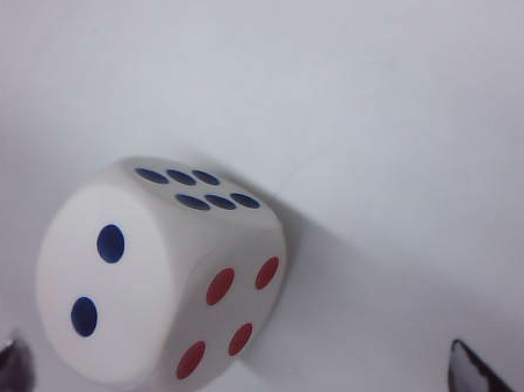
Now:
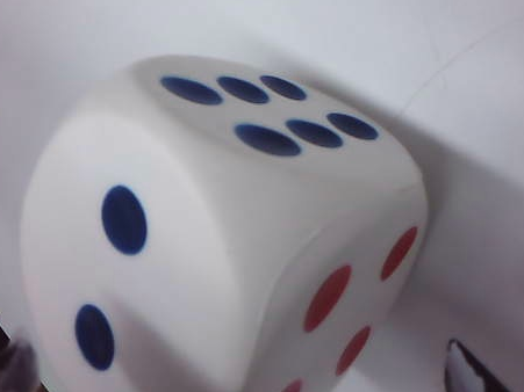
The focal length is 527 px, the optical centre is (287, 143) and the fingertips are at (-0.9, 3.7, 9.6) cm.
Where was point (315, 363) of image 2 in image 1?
[213, 333]
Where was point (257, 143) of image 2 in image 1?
[187, 203]
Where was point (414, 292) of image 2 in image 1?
[282, 311]
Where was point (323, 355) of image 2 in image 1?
[219, 330]
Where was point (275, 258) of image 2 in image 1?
[192, 257]
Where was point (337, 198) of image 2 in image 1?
[227, 231]
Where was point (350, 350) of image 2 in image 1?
[238, 338]
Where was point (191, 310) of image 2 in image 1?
[146, 287]
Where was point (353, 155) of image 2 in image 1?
[241, 213]
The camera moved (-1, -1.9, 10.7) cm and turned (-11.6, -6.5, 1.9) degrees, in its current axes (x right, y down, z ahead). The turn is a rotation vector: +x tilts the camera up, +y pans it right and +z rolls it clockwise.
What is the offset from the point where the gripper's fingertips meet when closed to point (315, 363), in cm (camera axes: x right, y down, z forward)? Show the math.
Match in image 1: (213, 333)
Lens distortion: small
With the camera's turn undone = (213, 333) rotated by (11.6, 6.5, -1.9) degrees = (280, 219)
Parallax in y = 219 - 363 = -144 px
Pixels from centre = 219 - 143 = 76 px
Depth = (focal length · move down - pixels from centre · move ahead) / parallax = (527 · (-1.9) - 76 · 10.7) / (-144) = (-1001.3 - 813.2) / (-144) = -1814.5 / (-144) = 12.6 cm
Right of the camera = (x - centre x) · depth / focal length = (315 - 287) · 12.6 / 527 = 0.7 cm
Down from the camera = (y - centre y) · depth / focal length = (363 - 143) · 12.6 / 527 = 5.3 cm
Offset = (right, down, depth) - fingertips = (0.7, 5.3, 12.6) - (-0.9, 3.7, 9.6) = (1.6, 1.6, 3.0) cm
If I closed now, would that point be between the fingertips? no
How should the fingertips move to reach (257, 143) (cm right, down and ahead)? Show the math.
Match in image 1: (187, 203)
Lens distortion: small
With the camera's turn undone = (187, 203) rotated by (11.6, 6.5, -1.9) degrees = (249, 98)
Parallax in y = 98 - 143 = -45 px
Pixels from centre = 98 - 143 = -45 px
Depth = (focal length · move down - pixels from centre · move ahead) / parallax = (527 · (-1.9) - (-45) · 10.7) / (-45) = (-1001.3 - (-481.5)) / (-45) = -519.8 / (-45) = 11.6 cm
Right of the camera = (x - centre x) · depth / focal length = (257 - 287) · 11.6 / 527 = -0.7 cm
Down from the camera = (y - centre y) · depth / focal length = (143 - 143) · 11.6 / 527 = 0.0 cm
Offset = (right, down, depth) - fingertips = (-0.7, 0.0, 11.6) - (-0.9, 3.7, 9.6) = (0.2, -3.7, 2.0) cm
If I closed now, would that point be between the fingertips? no
